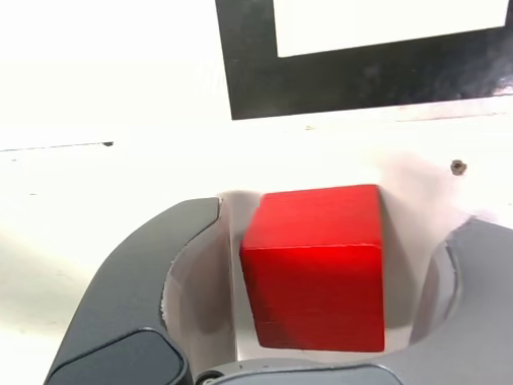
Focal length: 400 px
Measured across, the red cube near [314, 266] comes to 0.04 m.
